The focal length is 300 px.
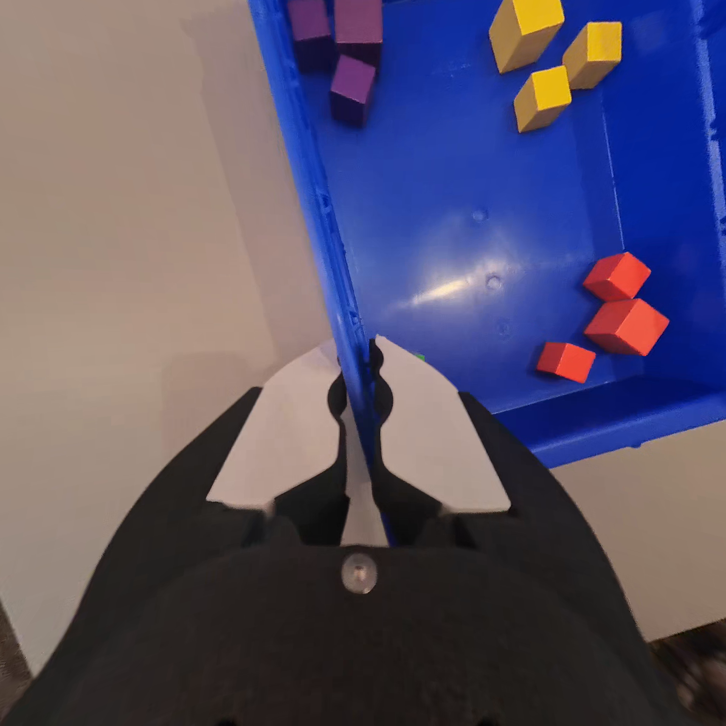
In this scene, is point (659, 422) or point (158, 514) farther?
point (659, 422)

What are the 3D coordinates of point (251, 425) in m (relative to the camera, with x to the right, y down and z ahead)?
(-0.030, 0.017, 0.081)

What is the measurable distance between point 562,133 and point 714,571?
34.2cm

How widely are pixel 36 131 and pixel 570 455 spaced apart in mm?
355

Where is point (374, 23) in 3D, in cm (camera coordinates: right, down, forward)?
(0.6, -17.5, 15.7)

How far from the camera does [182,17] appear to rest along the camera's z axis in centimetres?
17.7

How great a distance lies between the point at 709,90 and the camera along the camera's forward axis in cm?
14.9

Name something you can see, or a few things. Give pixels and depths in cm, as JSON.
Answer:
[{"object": "blue box", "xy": [451, 291], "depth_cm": 20.0}]

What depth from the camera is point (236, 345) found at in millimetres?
195

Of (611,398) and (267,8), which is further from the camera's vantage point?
(611,398)

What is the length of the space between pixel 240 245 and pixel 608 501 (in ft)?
1.03

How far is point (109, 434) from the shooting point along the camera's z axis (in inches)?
7.61

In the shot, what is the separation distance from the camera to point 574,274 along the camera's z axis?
205 mm

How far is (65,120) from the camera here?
177 mm

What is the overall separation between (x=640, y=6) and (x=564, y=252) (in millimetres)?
124

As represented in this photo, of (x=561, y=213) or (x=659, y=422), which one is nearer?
(x=659, y=422)

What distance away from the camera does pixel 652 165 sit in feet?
0.59

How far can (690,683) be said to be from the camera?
261mm
